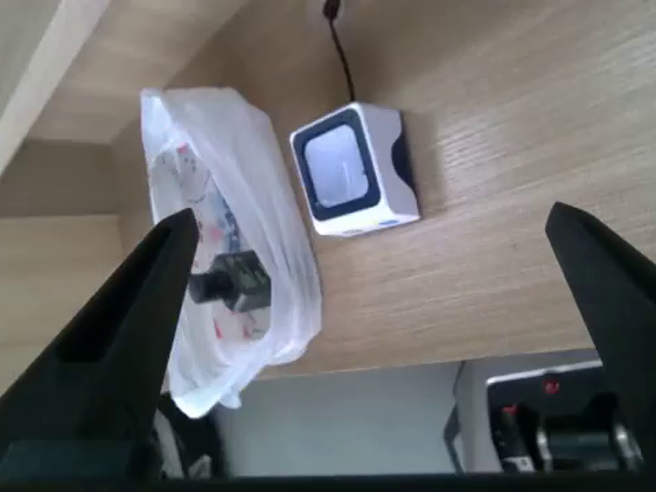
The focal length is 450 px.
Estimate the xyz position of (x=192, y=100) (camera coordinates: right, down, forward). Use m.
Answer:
(-0.170, -0.183, 0.558)

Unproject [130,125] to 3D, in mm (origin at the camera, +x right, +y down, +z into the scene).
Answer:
(-355, -219, 803)

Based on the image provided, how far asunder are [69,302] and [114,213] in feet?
0.598

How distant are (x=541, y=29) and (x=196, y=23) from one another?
43.2 cm

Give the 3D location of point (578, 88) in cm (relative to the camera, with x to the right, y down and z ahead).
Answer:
(20.7, -13.0, 36.1)

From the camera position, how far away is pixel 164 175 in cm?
62.0

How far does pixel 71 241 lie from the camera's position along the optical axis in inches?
31.59

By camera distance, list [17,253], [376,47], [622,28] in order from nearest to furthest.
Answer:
[622,28] → [376,47] → [17,253]

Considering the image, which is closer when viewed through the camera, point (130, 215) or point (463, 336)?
point (463, 336)

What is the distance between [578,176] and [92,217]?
79.6cm

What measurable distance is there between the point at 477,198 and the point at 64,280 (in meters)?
0.714

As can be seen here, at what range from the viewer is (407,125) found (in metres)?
0.465

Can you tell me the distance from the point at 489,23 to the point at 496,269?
22.9cm

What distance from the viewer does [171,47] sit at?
24.61 inches

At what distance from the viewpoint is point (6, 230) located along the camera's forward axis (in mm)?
737

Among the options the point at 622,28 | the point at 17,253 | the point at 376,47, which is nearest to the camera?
the point at 622,28

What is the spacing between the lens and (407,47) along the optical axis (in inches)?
18.31

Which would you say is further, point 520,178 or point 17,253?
point 17,253

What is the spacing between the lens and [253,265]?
528mm

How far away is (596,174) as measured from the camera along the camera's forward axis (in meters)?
0.353

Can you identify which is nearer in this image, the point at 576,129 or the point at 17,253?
the point at 576,129

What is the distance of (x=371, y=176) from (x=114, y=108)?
0.532m

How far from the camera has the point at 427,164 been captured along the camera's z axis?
0.449 metres
